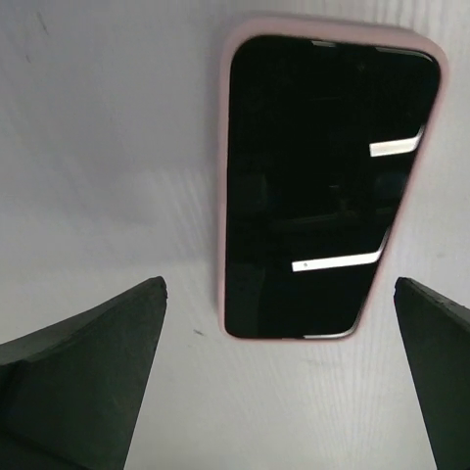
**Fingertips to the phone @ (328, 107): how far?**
Around 6.8 cm.

